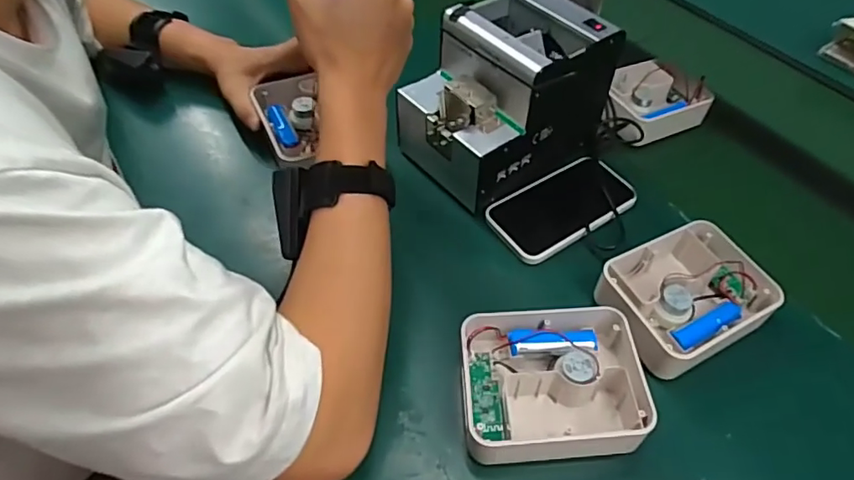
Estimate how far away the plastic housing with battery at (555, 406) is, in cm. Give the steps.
Endpoints: (462, 402), (654, 403)
Actual span ≈ 14.1 cm
Apparent span = sqrt((654 - 462)^2 + (403 - 402)^2) = 192 px
Focal length ≈ 540 px
Distance = focal length * actual span / apparent span = 540 * 14.1 / 192 = 39.7 cm
